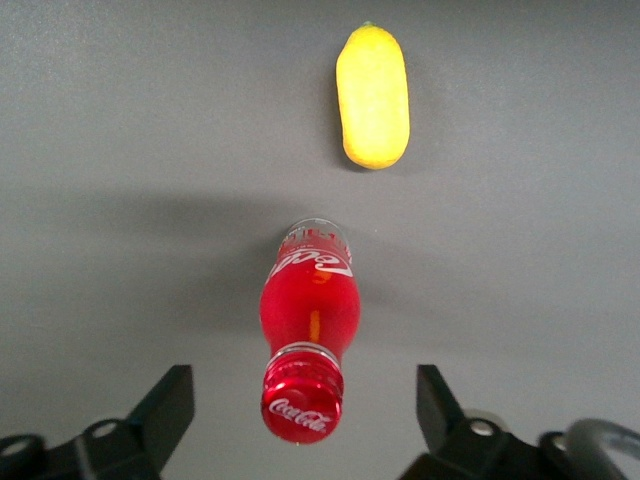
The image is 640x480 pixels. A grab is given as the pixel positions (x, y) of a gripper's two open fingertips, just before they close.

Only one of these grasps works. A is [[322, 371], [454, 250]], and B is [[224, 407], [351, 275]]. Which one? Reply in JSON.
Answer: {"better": "B", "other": "finger_hits_object"}

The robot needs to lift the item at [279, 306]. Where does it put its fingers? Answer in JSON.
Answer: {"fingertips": [[239, 341], [367, 343]]}

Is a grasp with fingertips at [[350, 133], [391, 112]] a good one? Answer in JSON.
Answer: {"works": false, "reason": "too_narrow"}

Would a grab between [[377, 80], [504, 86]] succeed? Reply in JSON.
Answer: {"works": false, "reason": "finger_hits_object"}

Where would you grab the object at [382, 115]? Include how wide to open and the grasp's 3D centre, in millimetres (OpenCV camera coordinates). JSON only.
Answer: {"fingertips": [[320, 107], [416, 96]], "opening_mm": 62, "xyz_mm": [28, -89, 247]}

